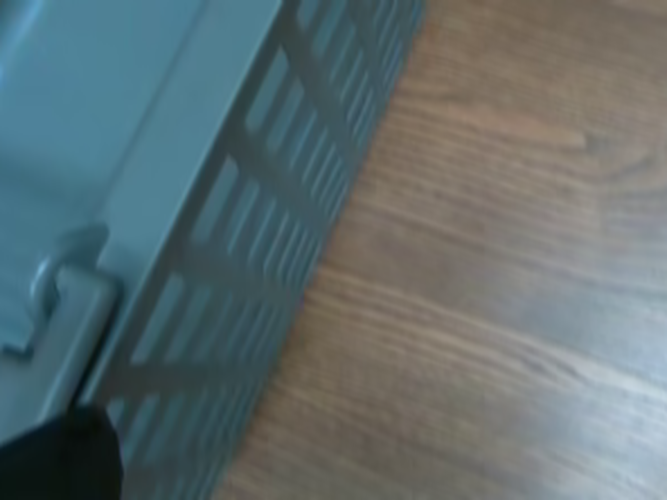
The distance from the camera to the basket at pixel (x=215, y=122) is 5.7 in.
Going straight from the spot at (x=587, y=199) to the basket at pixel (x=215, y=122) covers 12.1 in.
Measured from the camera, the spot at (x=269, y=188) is 10.0 in away.
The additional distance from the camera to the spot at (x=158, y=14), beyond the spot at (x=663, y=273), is 3.0 in.
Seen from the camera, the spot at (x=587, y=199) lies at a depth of 15.9 in.
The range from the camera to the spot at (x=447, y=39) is 17.3 in.
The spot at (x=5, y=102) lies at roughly 18.6 in from the camera.
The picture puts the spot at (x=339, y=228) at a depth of 17.1 in.
